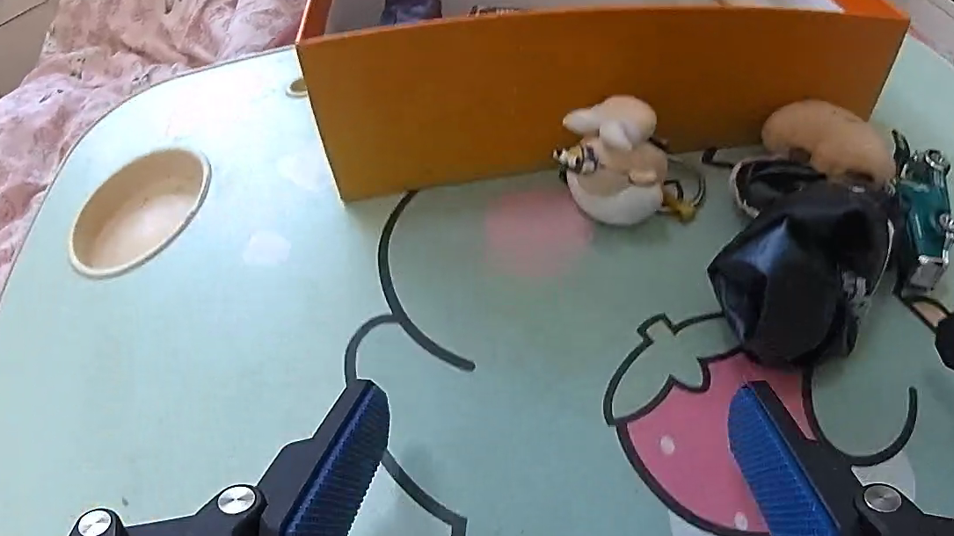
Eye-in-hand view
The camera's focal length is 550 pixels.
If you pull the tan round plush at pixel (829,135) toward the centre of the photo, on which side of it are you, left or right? left
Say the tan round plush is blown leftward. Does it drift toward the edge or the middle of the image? the middle
